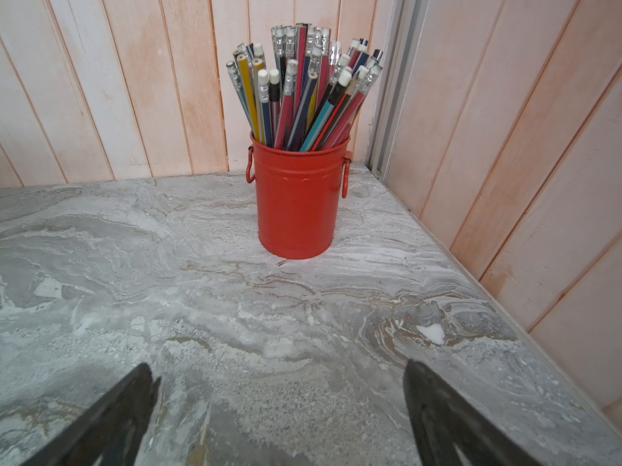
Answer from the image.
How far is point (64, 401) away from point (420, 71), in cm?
51.2
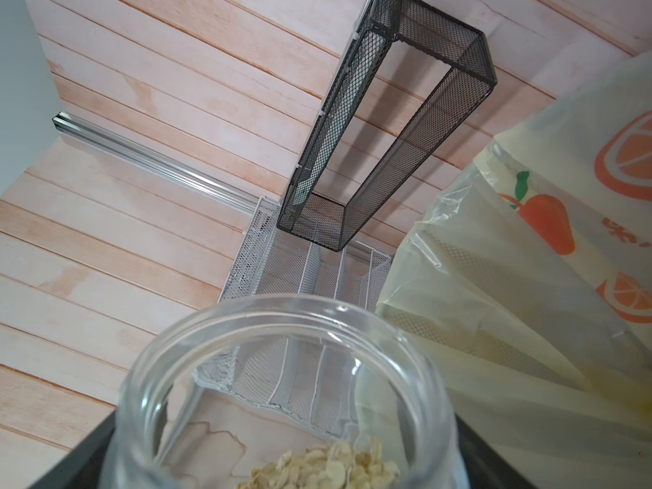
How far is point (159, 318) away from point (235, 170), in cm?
34.6
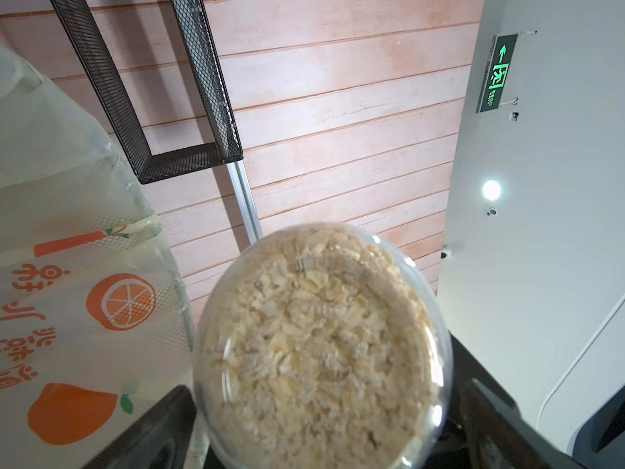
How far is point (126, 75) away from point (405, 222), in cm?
65.6
